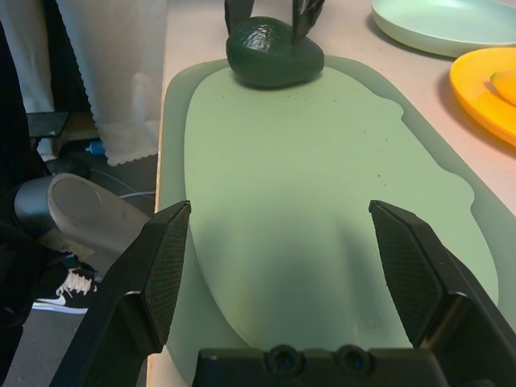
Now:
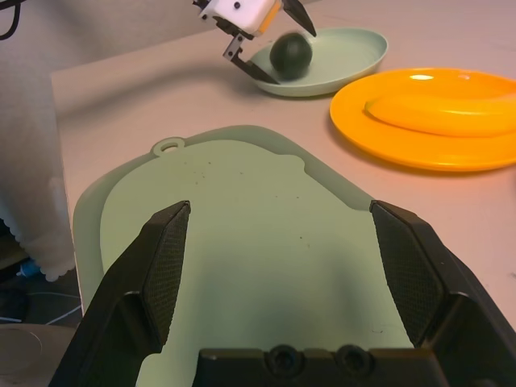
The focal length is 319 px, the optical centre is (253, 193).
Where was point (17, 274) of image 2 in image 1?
[86, 149]
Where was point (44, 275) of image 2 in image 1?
[107, 158]
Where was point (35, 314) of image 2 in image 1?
hidden
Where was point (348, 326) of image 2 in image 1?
hidden
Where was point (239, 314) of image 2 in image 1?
[300, 220]
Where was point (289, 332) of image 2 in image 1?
[343, 251]
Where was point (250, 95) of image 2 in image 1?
[364, 34]
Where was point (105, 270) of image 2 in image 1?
[186, 143]
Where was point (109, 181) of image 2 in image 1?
[205, 70]
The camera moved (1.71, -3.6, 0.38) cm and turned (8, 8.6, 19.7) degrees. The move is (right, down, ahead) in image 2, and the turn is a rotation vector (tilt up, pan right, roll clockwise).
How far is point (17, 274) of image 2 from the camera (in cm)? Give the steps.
In image 1: (86, 149)
Lens distortion: small
With the camera's turn undone = (86, 149) rotated by (-8, -8.6, -19.7) degrees = (22, 264)
Shift in y = 264 - 274 = -10 px
Pixels from centre = 264 - 193 = 71 px
Depth = (focal length * move down - pixels from centre * move ahead) / shift = (319 * (-3.6) - 71 * 0.38) / (-10) = (-1148.4 - 26.98) / (-10) = -1175.38 / (-10) = 117.5 cm
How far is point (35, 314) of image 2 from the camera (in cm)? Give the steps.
In image 1: hidden, so can't triangulate
Depth by eye ≈ 107.5 cm
